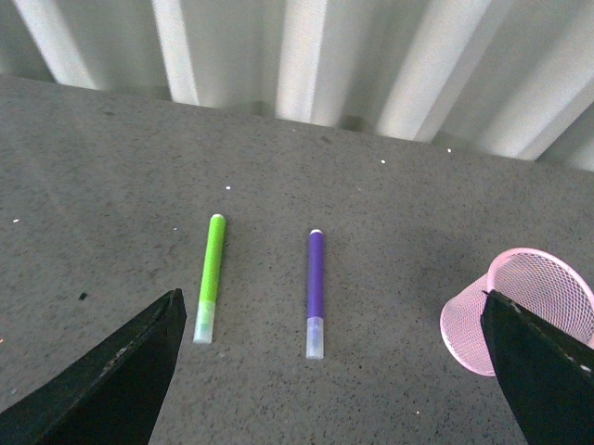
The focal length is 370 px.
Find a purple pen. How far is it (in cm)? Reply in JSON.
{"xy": [314, 351], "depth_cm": 32.6}
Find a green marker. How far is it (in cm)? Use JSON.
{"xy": [205, 319], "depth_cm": 33.0}
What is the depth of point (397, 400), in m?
0.321
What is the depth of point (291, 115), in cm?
50.3
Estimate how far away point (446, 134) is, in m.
0.537
